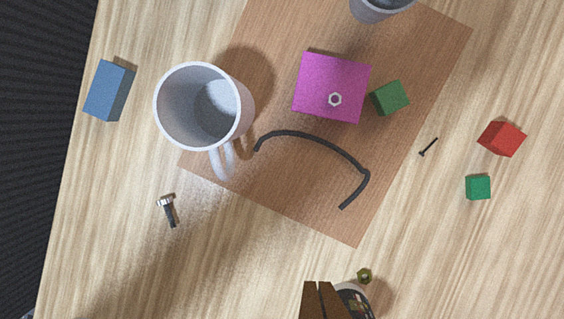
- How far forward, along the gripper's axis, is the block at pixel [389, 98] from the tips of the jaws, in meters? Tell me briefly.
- 0.258 m from the fingertips.
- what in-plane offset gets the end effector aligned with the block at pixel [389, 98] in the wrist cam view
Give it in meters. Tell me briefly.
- It needs 0.096 m to the right and 0.071 m up.
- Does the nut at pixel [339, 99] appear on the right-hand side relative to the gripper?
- Yes.
